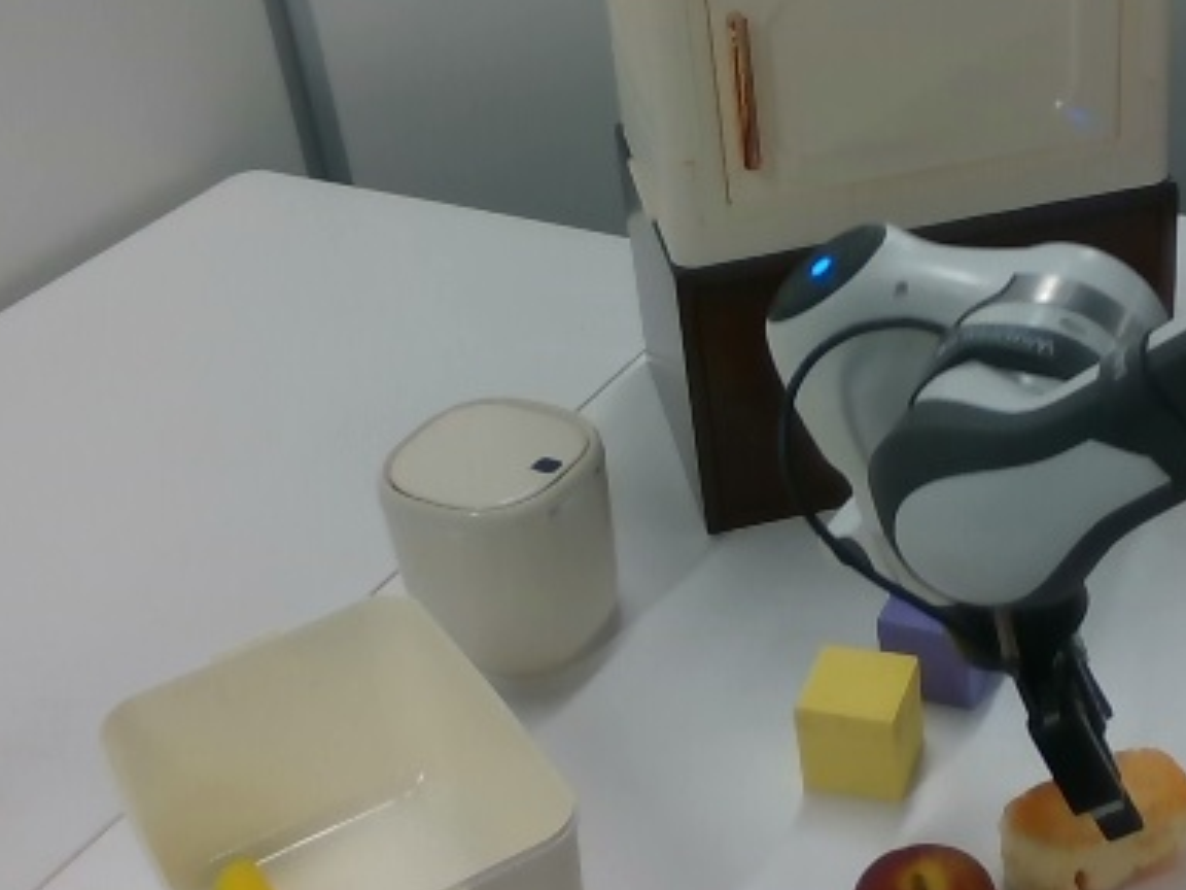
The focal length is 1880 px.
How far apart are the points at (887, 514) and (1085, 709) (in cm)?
24.9
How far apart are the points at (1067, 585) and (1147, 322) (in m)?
0.128
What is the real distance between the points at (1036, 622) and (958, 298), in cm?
18.8
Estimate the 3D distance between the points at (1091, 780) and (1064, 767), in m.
0.030
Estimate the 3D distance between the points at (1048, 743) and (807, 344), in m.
0.238
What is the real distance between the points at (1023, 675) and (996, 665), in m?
0.014
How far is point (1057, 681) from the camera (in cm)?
93.9
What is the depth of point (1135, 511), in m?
0.730
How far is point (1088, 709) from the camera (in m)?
0.956
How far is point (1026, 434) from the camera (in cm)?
73.1
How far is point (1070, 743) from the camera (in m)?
0.919
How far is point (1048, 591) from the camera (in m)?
0.768
